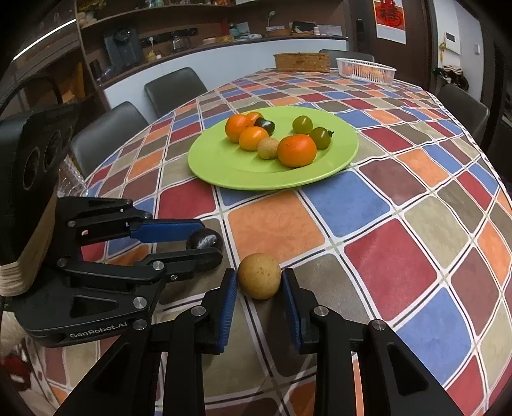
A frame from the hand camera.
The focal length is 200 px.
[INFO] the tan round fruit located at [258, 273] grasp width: 2.7 cm
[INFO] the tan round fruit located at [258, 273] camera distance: 11.3 cm
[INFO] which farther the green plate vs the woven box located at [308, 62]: the woven box
